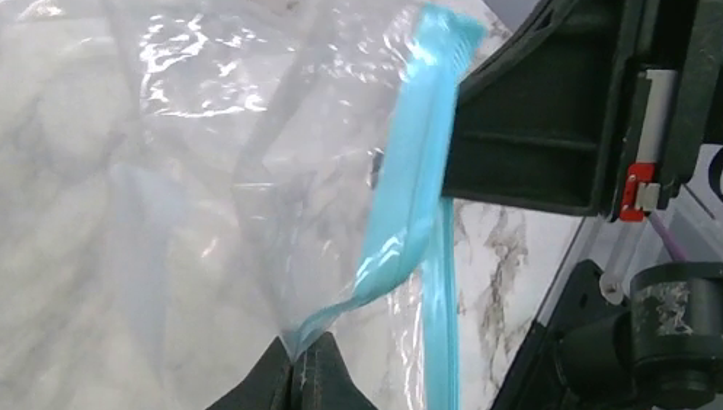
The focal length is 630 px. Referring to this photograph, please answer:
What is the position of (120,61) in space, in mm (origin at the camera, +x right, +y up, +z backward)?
(-153, 90, -401)

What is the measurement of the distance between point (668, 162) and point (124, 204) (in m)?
0.29

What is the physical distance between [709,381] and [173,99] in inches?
14.82

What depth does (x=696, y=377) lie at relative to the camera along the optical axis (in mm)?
383

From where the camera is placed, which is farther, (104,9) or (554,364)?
(554,364)

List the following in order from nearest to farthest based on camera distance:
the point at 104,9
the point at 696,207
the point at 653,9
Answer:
the point at 653,9 < the point at 104,9 < the point at 696,207

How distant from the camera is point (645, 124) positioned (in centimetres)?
20.1

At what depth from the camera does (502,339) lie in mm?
481

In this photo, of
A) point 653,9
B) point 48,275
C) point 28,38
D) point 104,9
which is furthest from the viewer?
point 104,9

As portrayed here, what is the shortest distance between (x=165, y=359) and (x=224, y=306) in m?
0.05

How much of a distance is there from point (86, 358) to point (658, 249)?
0.54 metres

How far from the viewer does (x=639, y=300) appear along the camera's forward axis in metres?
0.42

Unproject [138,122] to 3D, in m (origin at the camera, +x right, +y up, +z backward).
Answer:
(-0.139, 0.051, -0.391)

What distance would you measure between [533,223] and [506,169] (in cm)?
33.2

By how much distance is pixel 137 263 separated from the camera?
1.166ft

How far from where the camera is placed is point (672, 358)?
38.3cm

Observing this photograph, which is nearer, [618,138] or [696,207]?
[618,138]

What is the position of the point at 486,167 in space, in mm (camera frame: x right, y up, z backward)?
(45, 13, -233)

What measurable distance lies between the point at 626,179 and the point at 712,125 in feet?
0.11

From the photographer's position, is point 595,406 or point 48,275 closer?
point 48,275

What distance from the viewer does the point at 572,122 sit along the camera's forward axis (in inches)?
8.76

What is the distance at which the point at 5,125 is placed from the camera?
347mm

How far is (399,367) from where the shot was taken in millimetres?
422
